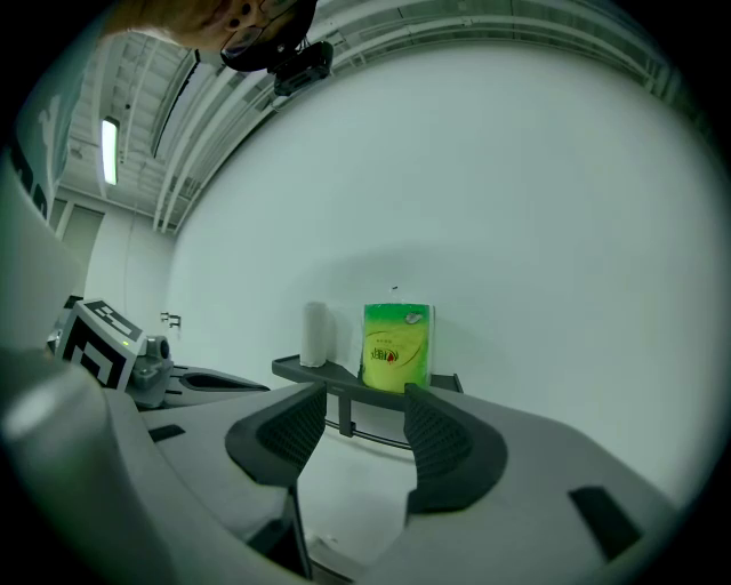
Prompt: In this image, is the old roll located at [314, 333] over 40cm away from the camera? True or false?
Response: False

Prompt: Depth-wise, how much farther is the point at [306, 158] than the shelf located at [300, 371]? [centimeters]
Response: 21.3cm

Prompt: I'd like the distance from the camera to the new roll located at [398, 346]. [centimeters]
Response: 18.0cm

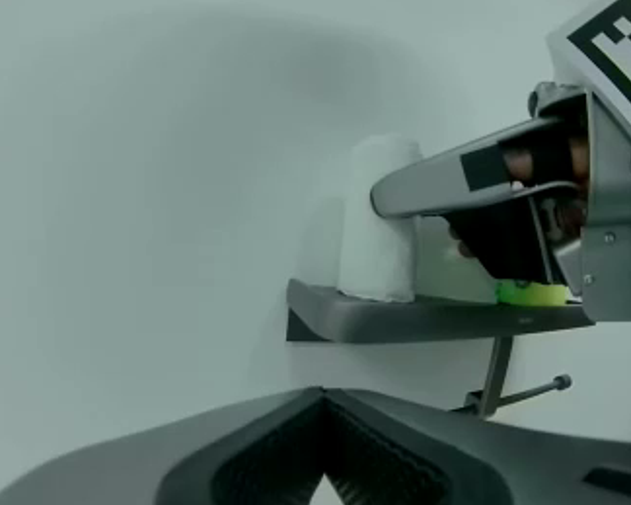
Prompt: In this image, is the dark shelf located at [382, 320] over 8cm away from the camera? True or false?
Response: True

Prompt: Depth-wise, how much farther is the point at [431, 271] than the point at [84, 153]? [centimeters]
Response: 7.2cm

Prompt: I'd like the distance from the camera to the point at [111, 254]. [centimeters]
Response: 18.4cm

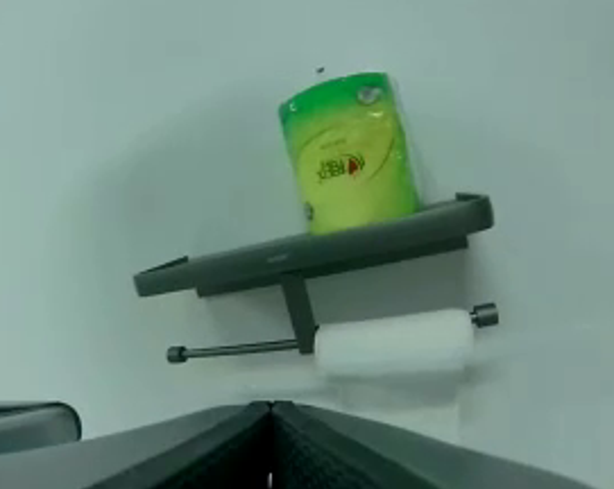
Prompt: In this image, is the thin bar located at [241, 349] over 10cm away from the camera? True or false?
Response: True

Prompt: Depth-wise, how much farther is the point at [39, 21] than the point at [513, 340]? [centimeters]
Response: 8.1cm

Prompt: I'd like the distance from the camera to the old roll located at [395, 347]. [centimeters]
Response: 23.6cm

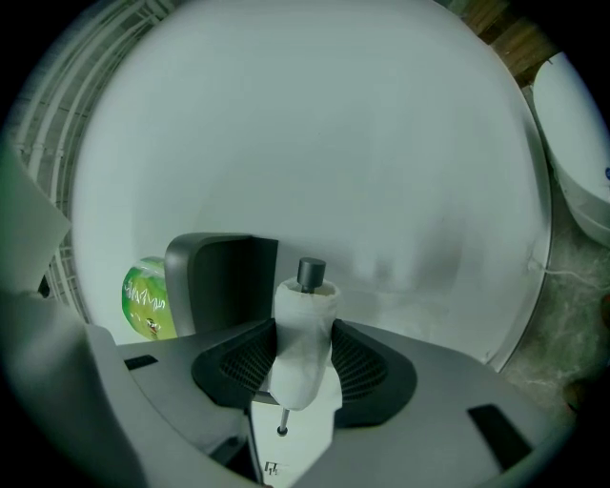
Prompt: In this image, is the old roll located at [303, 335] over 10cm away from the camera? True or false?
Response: False

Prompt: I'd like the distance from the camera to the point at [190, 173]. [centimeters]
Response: 13.1cm

